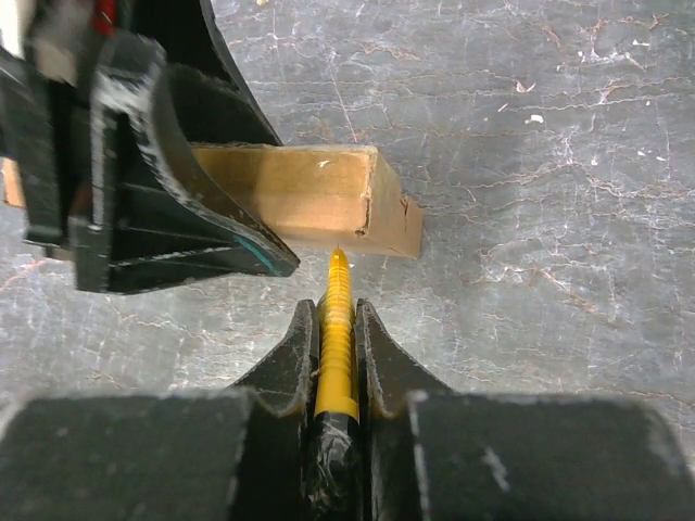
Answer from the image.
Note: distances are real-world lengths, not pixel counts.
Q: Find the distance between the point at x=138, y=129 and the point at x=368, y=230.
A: 3.4 inches
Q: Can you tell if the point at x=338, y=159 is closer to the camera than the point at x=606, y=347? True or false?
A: true
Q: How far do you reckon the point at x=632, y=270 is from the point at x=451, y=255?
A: 4.1 inches
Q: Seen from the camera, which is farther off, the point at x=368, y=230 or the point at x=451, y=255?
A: the point at x=451, y=255
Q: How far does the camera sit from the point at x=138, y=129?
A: 3.8 inches
